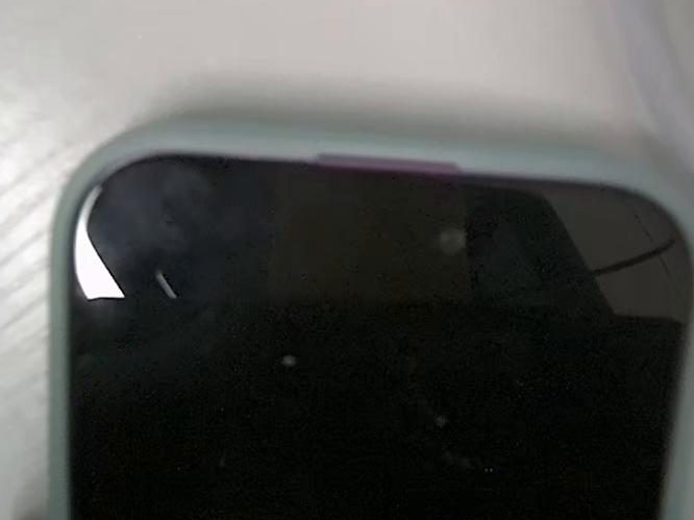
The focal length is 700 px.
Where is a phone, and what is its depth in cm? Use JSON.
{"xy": [375, 361], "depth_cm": 8.3}
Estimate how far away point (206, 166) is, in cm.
7.9
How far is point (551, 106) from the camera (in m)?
0.086
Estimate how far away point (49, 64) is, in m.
0.085
